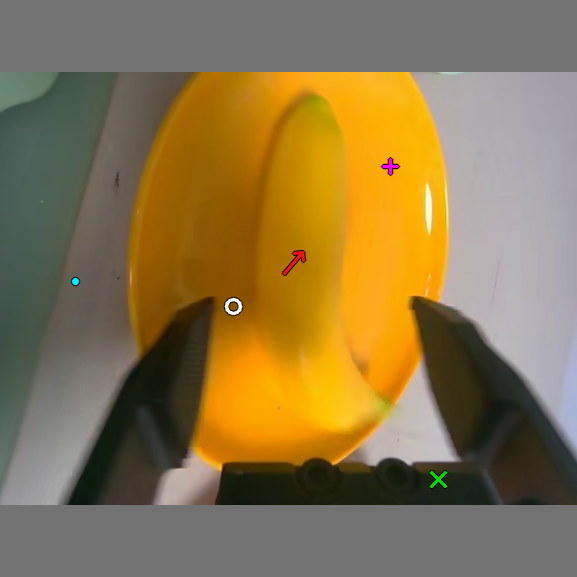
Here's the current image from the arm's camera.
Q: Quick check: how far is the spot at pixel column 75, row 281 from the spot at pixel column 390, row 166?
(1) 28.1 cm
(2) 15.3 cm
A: (2) 15.3 cm
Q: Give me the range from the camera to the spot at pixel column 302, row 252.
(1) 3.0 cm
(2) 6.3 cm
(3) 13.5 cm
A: (3) 13.5 cm
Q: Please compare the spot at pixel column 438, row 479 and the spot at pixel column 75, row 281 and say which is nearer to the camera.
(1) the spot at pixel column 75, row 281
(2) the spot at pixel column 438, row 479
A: (2) the spot at pixel column 438, row 479
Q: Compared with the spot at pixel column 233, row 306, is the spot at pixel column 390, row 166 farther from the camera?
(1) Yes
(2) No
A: (1) Yes
